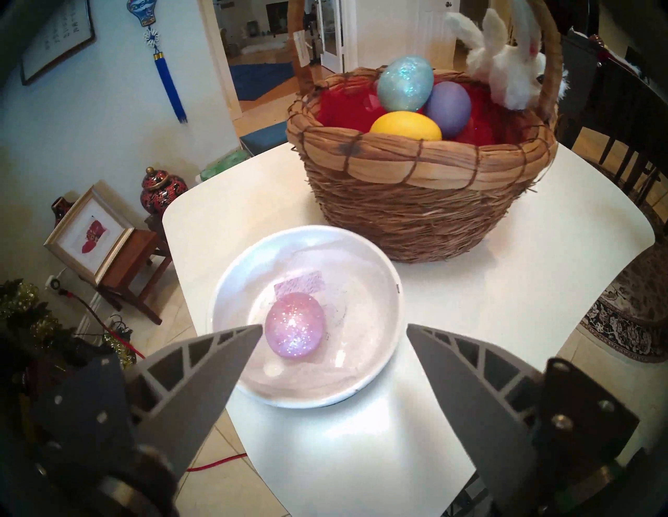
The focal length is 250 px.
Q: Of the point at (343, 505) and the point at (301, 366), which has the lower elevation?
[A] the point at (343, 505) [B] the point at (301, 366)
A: A
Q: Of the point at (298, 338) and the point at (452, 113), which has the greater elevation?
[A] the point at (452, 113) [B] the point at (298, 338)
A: A
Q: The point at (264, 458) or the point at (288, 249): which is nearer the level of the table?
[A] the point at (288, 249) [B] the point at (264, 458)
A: B
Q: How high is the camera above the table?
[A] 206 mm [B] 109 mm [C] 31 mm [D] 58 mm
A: A
